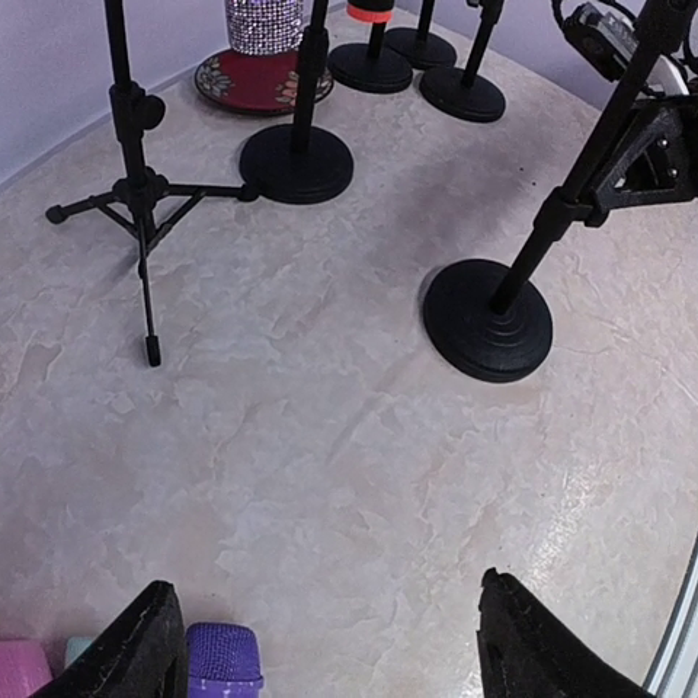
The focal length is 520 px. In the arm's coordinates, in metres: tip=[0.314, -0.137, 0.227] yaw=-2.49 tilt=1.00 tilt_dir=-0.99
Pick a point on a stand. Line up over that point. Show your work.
Stand: at (297, 163)
Where the gripper would land: (290, 621)
Error right in the image ≈ -0.002 m
Error up in the image ≈ 0.380 m
Image right, in the arm's axes = (cos(yaw), sin(yaw)) = (cos(-2.49), sin(-2.49)) = (-0.795, -0.606)
Image up, in the arm's axes = (-sin(yaw), cos(yaw)) = (0.606, -0.795)
Move = error right × image right + error up × image up = -0.002 × (-0.795, -0.606) + 0.380 × (0.606, -0.795) = (0.232, -0.301) m
Target = tip + move = (0.314, -0.137) + (0.232, -0.301) = (0.546, -0.438) m
Distance to move = √(0.232² + (-0.301)²) = 0.380 m
Already lined up (within 0.02 m)? 0.380 ≥ 0.02, so no
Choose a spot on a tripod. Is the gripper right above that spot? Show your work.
Tripod: at (138, 112)
Where the gripper would land: (290, 621)
Error right in the image ≈ -0.104 m
Error up in the image ≈ 0.259 m
Image right, in the arm's axes = (cos(yaw), sin(yaw)) = (cos(-2.49), sin(-2.49)) = (-0.795, -0.606)
Image up, in the arm's axes = (-sin(yaw), cos(yaw)) = (0.606, -0.795)
Move = error right × image right + error up × image up = -0.104 × (-0.795, -0.606) + 0.259 × (0.606, -0.795) = (0.240, -0.143) m
Target = tip + move = (0.314, -0.137) + (0.240, -0.143) = (0.554, -0.280) m
Distance to move = √(0.240² + (-0.143)²) = 0.279 m
Lined up (within 0.02 m)? 0.279 ≥ 0.02, so no
